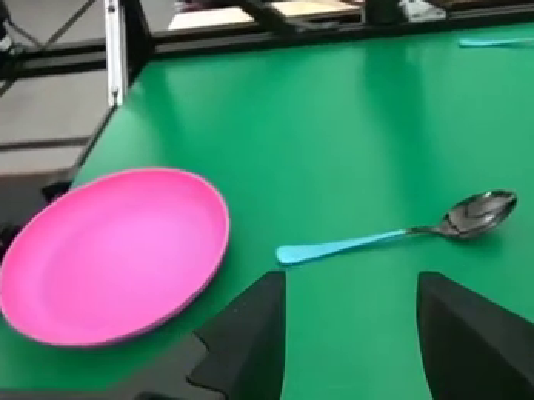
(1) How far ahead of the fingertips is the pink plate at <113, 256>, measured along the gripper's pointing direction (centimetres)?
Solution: 30.2 centimetres
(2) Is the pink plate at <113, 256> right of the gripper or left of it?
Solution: Left
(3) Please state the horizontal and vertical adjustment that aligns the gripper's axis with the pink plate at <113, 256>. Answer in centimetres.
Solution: 18.3 centimetres left, 14.4 centimetres down
